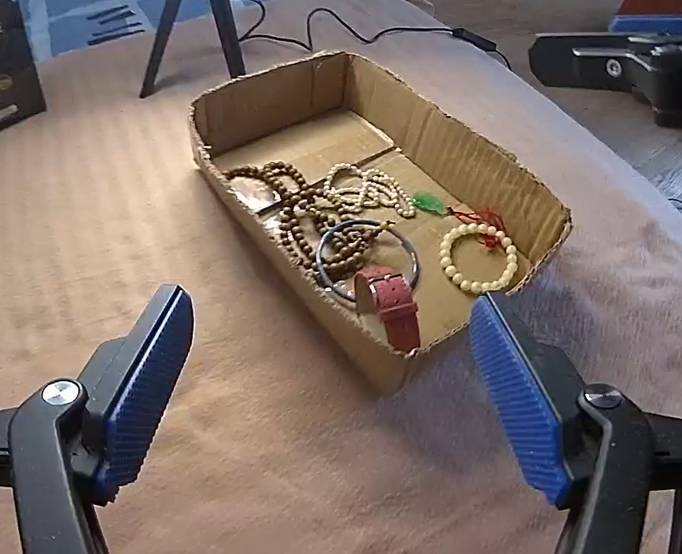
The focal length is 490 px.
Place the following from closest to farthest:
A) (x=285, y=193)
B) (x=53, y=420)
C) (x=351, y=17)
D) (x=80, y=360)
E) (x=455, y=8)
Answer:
(x=53, y=420) < (x=80, y=360) < (x=285, y=193) < (x=351, y=17) < (x=455, y=8)

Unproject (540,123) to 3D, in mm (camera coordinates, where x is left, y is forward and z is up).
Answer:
(-218, 484, 158)

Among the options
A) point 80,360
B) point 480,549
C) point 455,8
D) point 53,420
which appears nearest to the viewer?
point 53,420

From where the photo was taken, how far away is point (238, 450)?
27.1 cm

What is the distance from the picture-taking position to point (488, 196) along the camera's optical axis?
0.367 meters

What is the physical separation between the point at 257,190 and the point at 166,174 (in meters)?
0.085

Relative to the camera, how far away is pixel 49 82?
460mm

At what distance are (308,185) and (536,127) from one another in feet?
0.876

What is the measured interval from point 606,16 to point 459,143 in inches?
66.57

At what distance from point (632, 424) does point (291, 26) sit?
1.981ft

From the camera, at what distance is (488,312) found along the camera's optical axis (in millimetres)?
111

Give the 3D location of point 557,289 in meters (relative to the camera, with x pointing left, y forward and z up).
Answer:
(-0.164, 0.353, -0.016)

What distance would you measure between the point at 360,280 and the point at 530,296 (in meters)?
0.142

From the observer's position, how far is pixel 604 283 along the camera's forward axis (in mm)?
356

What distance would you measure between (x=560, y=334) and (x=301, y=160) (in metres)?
0.249

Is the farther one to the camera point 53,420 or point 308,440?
point 308,440

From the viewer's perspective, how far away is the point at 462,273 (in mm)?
347

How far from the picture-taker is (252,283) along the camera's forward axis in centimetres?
33.9

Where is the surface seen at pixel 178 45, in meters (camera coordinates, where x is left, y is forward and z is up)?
(0.197, 0.521, 0.270)

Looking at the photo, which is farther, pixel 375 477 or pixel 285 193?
pixel 285 193

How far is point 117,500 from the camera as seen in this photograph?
0.243 metres

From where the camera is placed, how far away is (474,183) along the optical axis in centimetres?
37.3

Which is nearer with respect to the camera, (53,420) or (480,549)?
(53,420)
